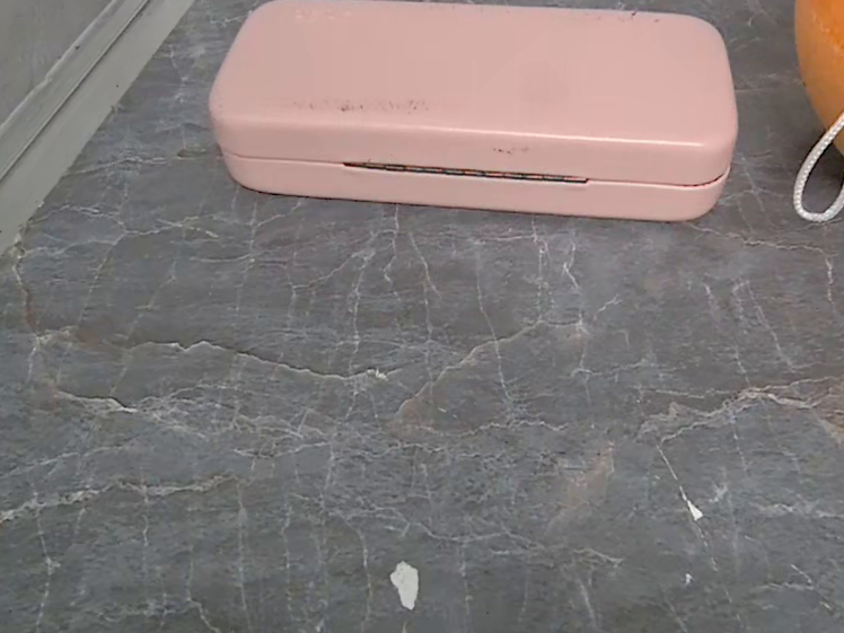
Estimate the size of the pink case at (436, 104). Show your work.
Physical size ≈ 15.6 cm
Endpoints: (211, 92), (736, 121)
Size in the image = √((736 - 211)² + (121 - 92)²) = 526 px
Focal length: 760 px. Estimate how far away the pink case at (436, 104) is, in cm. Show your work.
Distance from the camera = focal length · physical size / size in the image = 760 · 15.6 / 526 = 22.5 cm
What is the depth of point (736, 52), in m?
0.293
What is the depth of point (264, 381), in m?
0.204
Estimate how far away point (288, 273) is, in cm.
22.6
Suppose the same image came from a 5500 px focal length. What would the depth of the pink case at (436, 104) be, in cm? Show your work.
Distance from the camera = focal length · physical size / size in the image = 5500 · 15.6 / 526 = 163.1 cm
